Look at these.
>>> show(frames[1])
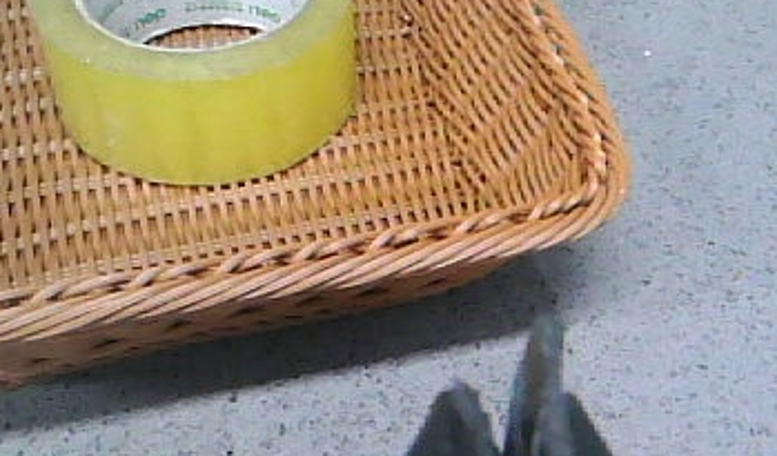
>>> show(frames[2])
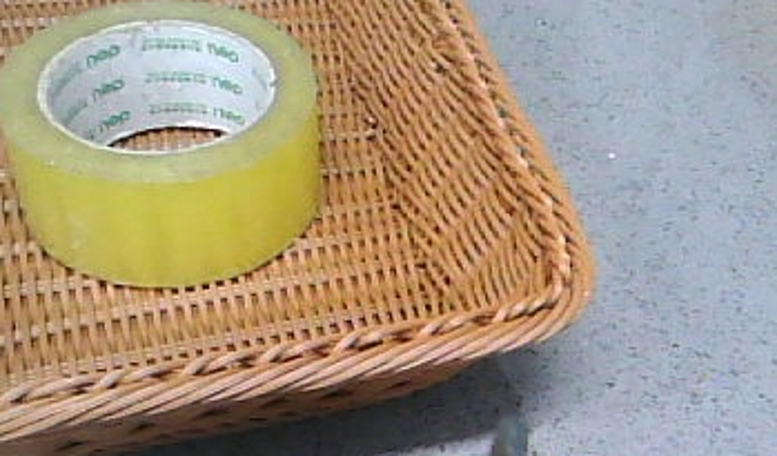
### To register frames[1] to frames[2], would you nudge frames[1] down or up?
down

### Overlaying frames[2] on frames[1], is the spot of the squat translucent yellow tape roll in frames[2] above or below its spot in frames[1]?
below

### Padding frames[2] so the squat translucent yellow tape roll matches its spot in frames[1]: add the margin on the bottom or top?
bottom

